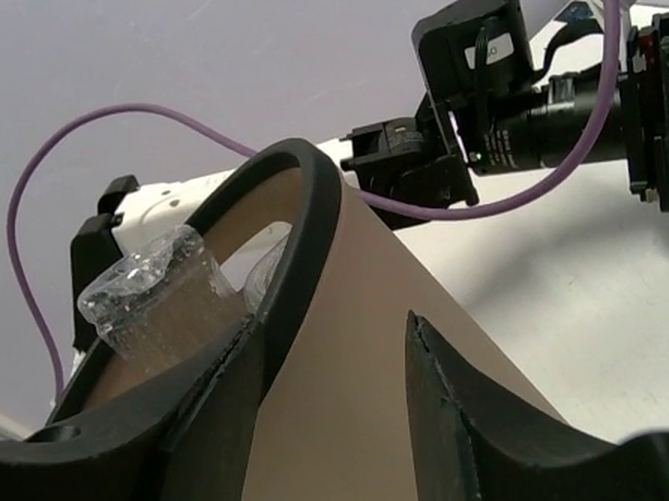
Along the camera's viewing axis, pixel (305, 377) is 16 centimeters out.
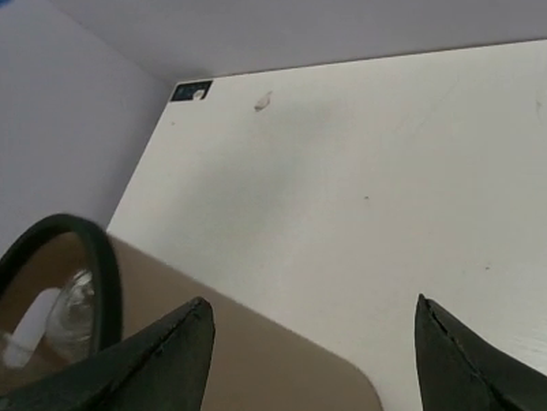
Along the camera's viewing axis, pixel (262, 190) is 64 centimeters out.
